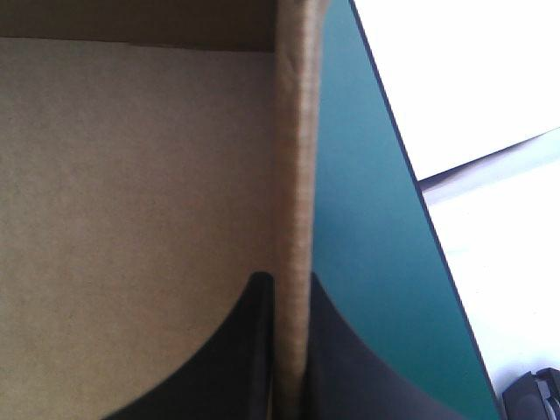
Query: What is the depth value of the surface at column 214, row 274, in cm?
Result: 18.2
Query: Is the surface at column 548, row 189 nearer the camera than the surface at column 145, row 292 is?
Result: no
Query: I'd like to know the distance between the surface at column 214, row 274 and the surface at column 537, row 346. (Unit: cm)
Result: 20.0
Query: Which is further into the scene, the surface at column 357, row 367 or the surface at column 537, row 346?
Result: surface at column 537, row 346
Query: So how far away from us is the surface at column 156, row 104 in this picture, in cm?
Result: 17.3
